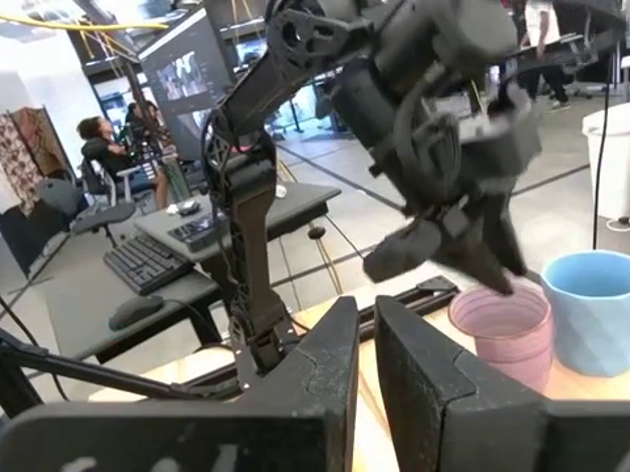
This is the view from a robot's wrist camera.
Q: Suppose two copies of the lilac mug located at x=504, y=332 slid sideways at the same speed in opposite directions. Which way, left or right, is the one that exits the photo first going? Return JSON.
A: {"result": "right"}
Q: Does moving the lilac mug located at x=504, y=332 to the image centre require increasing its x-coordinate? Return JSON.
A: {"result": "no"}
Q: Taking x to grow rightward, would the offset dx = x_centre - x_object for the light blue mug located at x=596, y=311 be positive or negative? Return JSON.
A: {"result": "negative"}
